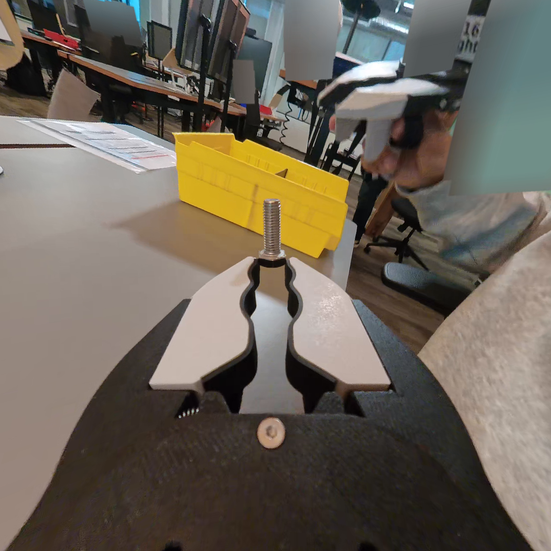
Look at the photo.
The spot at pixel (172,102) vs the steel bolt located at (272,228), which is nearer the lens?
the steel bolt located at (272,228)
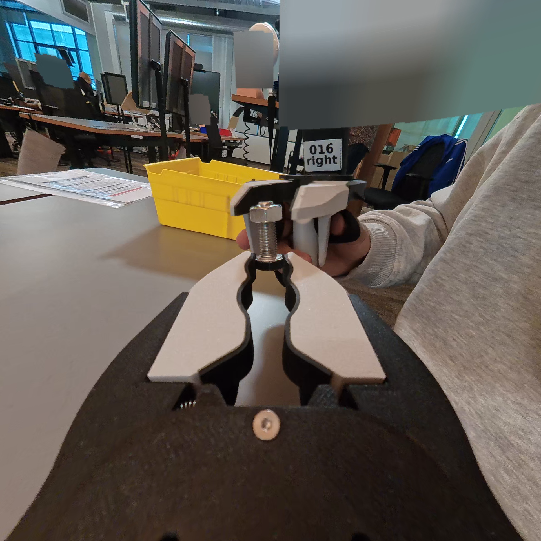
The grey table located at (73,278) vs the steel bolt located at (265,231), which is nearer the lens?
the steel bolt
